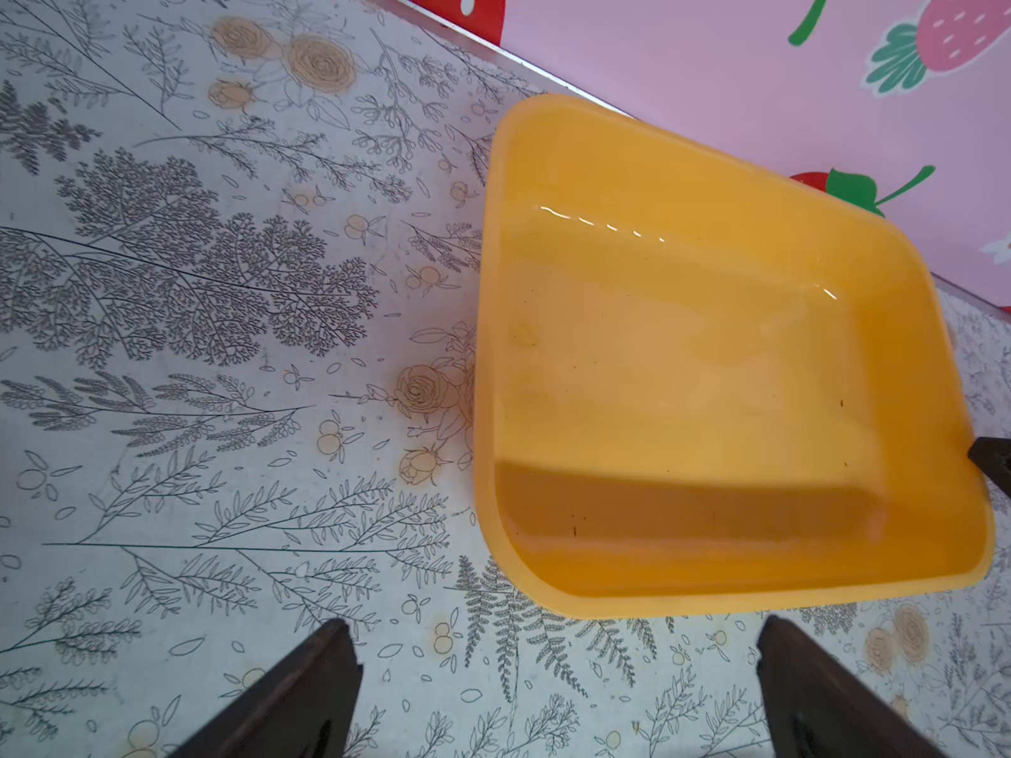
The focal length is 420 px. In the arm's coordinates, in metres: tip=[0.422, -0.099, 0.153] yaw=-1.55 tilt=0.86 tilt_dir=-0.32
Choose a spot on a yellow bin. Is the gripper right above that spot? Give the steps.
Yellow bin: pixel (724, 440)
Where the gripper would land: (465, 580)
Gap right in the picture ≈ 0.174 m
Gap up in the picture ≈ 0.080 m
Picture right, in the arm's axes = (cos(yaw), sin(yaw)) = (cos(-1.55), sin(-1.55)) = (0.021, -1.000)
Picture up, in the arm's axes = (-sin(yaw), cos(yaw)) = (1.000, 0.021)
Move = gap right × picture right + gap up × picture up = 0.174 × (0.021, -1.000) + 0.080 × (1.000, 0.021) = (0.084, -0.172) m
Goal = tip + move = (0.422, -0.099) + (0.084, -0.172) = (0.506, -0.271) m
Distance to move = √(0.084² + (-0.172)²) = 0.191 m
Lined up (within 0.02 m)? 0.191 ≥ 0.02, so no
